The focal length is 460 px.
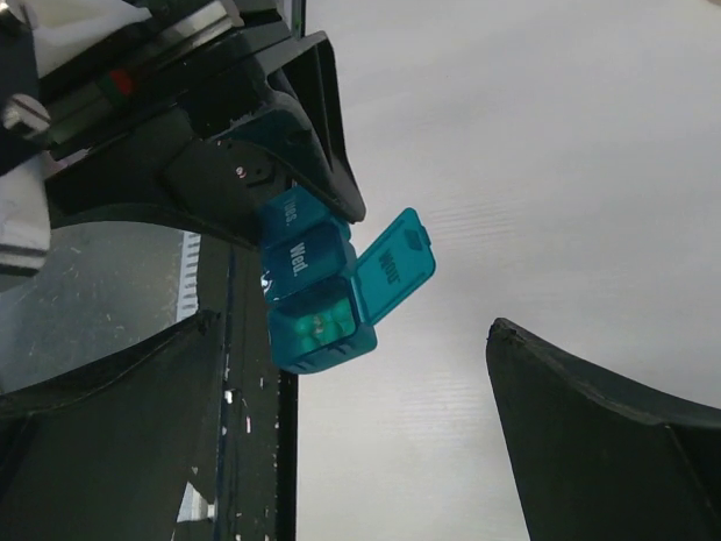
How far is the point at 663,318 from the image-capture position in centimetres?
28.1

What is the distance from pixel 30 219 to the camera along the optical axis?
0.239ft

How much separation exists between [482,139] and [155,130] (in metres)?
0.27

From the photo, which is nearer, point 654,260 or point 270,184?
point 654,260

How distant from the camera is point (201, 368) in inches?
5.27

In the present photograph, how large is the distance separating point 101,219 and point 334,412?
0.843ft

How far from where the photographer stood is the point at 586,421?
0.268 feet

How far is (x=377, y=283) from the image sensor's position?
163mm

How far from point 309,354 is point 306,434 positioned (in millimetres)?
221

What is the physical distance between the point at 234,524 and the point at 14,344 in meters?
0.41

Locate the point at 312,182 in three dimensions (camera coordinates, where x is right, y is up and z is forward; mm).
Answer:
(-18, 33, 172)

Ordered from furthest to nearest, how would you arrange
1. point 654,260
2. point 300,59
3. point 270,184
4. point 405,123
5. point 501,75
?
point 270,184
point 405,123
point 501,75
point 654,260
point 300,59

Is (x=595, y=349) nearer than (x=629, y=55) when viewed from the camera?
Yes

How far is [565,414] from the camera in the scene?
90 mm

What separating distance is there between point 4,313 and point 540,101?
2.252 ft

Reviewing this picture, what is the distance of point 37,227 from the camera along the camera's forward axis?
0.07 m

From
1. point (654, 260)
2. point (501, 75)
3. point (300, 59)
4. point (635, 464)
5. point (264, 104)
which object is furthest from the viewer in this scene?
point (501, 75)

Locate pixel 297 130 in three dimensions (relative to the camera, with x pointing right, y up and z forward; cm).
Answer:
(-1.9, 4.3, 14.0)

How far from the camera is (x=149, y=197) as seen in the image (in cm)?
15.8

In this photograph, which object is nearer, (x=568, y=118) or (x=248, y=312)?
(x=568, y=118)

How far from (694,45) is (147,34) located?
36.4cm

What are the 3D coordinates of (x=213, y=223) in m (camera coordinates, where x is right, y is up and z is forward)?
(-0.060, 0.019, 0.184)

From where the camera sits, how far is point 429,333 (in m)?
0.34
